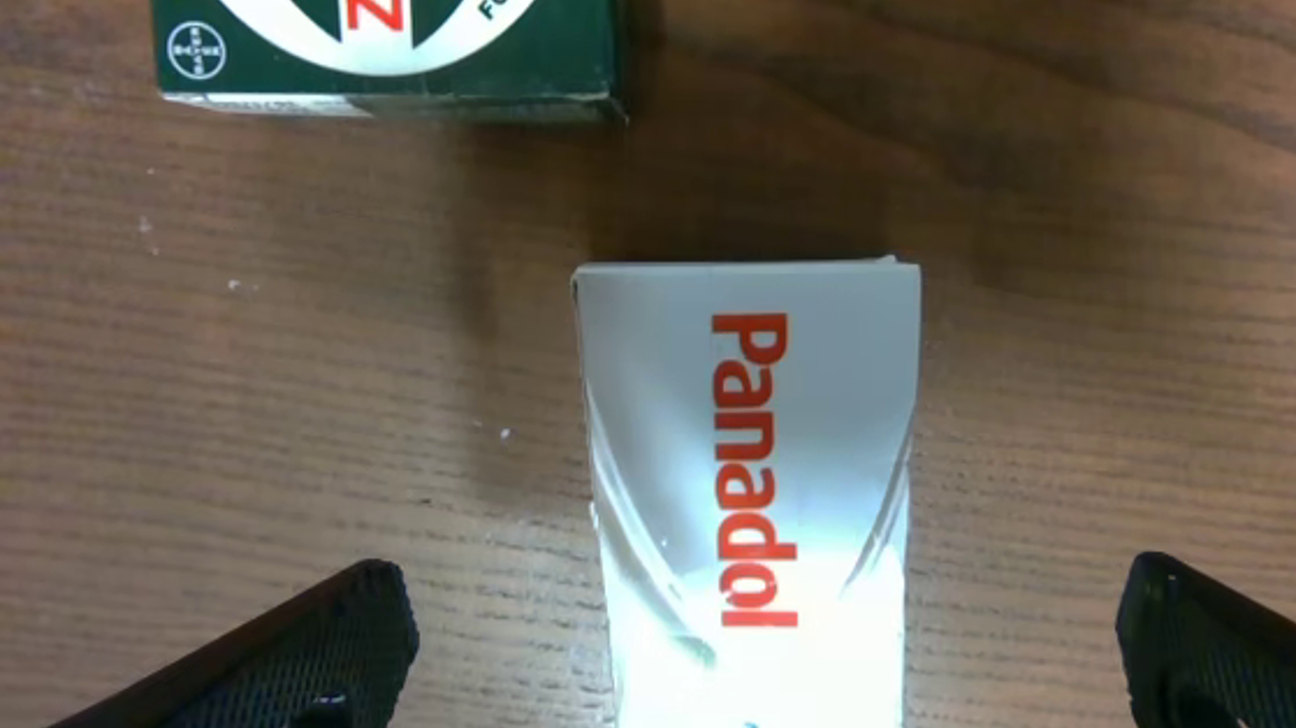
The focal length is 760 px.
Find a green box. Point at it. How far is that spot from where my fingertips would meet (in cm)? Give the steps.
Where the fingertips would meet: at (740, 597), depth ~ 9.5 cm
Green box: at (337, 12), depth ~ 10.2 cm
Forward = object depth - fingertip depth = 10.2 - 9.5 = 0.7 cm
Right of the fingertips ~ -5.5 cm
Down from the fingertips ~ -7.7 cm
Total distance = sqrt(forward**2 + right**2 + down**2) = sqrt(0.7**2 + (-5.5)**2 + (-7.7)**2) = 9.5 cm
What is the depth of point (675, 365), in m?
0.108
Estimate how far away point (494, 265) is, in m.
0.133
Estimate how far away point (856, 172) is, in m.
0.133
